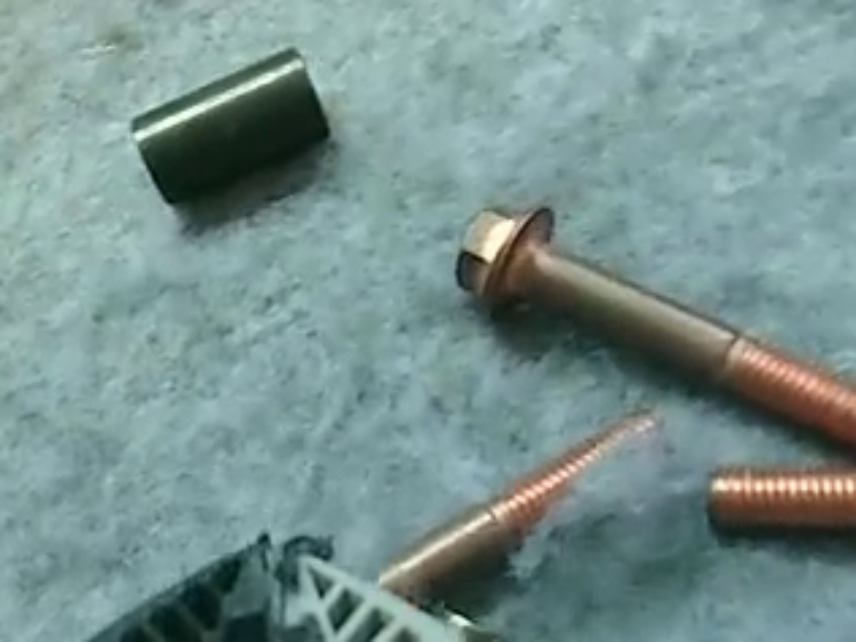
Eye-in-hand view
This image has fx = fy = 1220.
Does the copper bolt at (507, 261) need to move down or up in the image so that it reaches the dark cylinder at (255, 117)?
Up.
Compared with the dark cylinder at (255, 117), is the copper bolt at (507, 261) further right or left in the photo?
Right.
Can you confirm whether the dark cylinder at (255, 117) is narrower than 30 millimeters?
Yes.
